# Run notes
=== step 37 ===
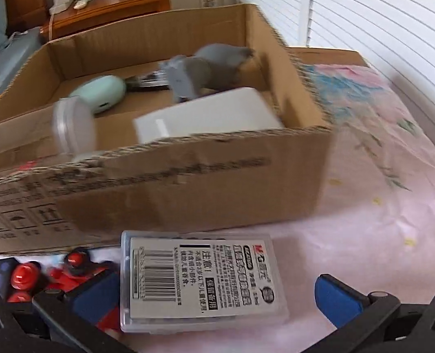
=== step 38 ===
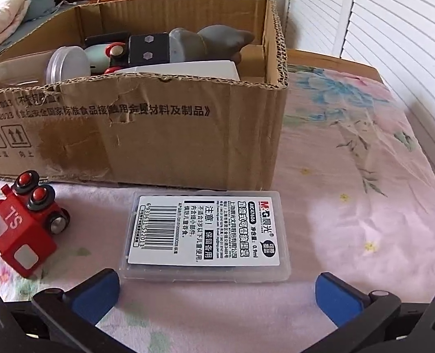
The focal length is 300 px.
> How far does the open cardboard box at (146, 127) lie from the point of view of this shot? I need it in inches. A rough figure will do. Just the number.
6
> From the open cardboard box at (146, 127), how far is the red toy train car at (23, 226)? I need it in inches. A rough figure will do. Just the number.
3
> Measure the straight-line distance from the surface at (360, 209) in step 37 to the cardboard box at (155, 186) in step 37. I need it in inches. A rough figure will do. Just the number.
5
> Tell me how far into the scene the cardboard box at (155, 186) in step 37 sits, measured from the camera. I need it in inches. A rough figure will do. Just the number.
6
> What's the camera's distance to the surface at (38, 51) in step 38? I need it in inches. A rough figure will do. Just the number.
11
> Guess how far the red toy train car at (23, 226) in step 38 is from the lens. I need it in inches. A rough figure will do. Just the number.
5
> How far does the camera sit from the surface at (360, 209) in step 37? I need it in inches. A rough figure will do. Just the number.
8
